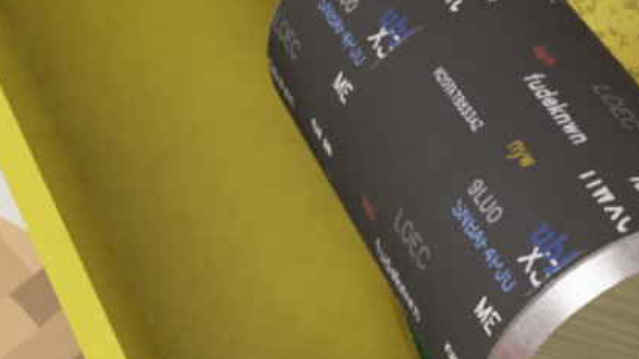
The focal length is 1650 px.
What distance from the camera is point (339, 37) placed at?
1.146ft

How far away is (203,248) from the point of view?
0.46 meters

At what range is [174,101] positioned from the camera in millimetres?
477

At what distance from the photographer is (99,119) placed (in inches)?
18.75

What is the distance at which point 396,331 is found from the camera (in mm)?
453

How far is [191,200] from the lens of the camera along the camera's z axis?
46.7 cm

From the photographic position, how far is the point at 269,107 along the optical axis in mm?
475

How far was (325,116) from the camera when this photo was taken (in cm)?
35.0
